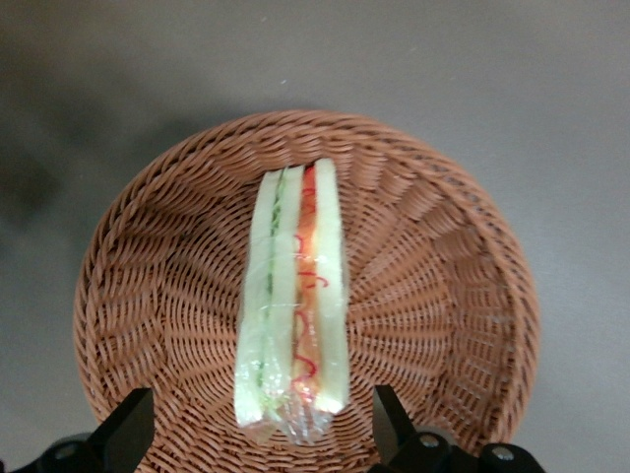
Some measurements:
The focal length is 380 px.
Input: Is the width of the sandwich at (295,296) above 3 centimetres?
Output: Yes.
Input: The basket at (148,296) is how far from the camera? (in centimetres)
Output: Approx. 25.3 centimetres.
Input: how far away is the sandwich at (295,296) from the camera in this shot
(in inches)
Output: Approx. 7.5 inches.
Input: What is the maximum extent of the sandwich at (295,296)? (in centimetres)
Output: Approx. 15.0 centimetres.
